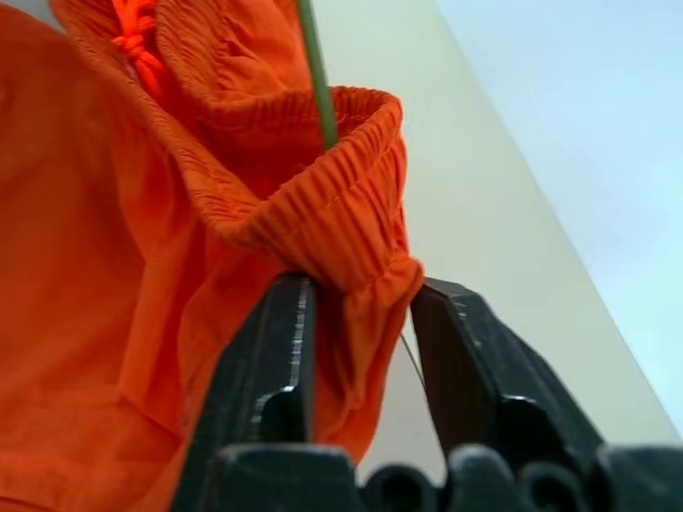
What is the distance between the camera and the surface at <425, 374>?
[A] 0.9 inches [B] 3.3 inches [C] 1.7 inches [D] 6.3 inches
[B] 3.3 inches

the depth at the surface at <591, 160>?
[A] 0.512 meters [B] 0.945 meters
[A] 0.512 meters

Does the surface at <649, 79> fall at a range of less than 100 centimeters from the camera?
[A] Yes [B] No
[A] Yes

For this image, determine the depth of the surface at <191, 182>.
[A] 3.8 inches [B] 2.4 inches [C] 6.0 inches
[A] 3.8 inches

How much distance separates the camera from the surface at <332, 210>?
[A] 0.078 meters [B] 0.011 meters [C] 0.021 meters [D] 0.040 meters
[A] 0.078 meters

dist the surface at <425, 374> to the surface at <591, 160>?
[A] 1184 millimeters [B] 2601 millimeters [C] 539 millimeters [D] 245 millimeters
[C] 539 millimeters

